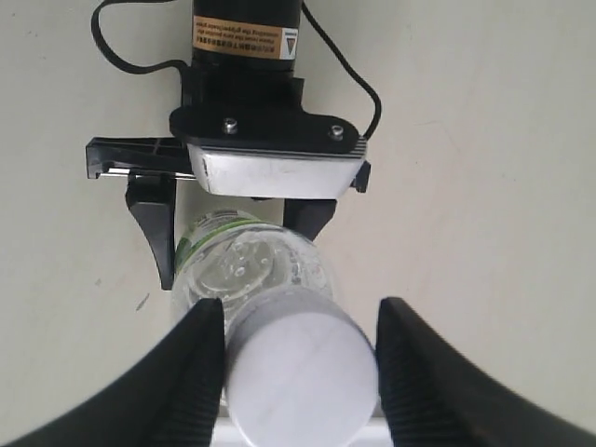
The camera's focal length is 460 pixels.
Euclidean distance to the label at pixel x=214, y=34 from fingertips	17 centimeters
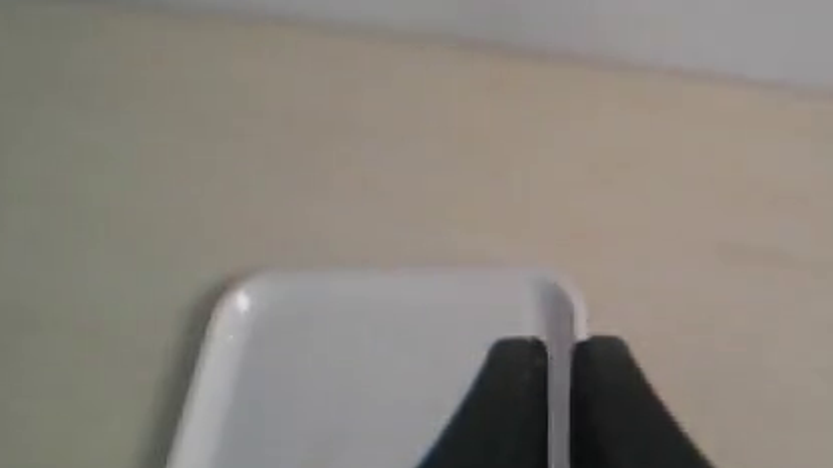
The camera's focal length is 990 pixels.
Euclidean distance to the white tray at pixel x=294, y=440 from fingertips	40 centimeters
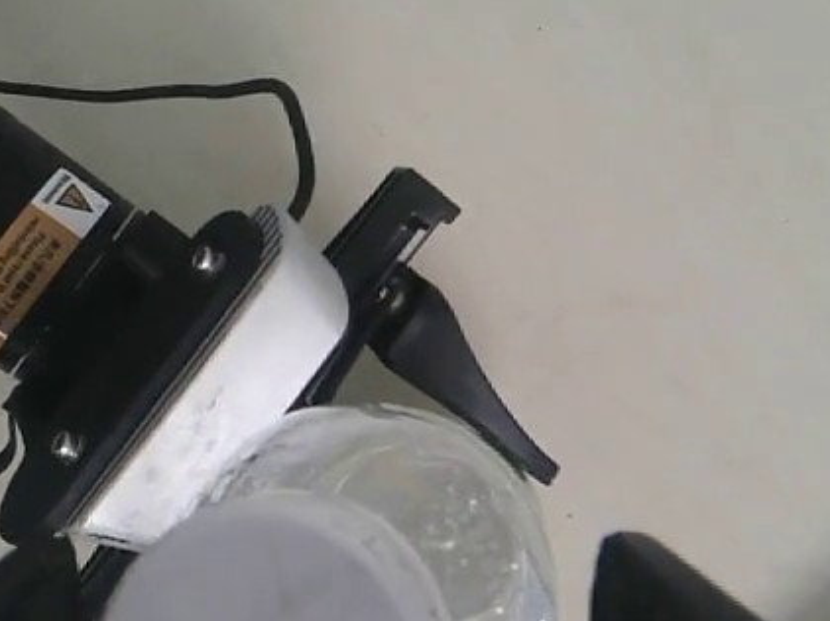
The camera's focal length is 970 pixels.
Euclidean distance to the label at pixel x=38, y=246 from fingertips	15 centimeters
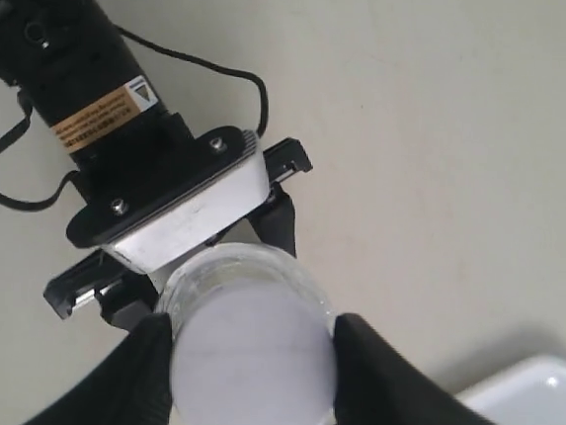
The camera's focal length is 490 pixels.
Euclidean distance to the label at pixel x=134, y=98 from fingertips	16 centimeters
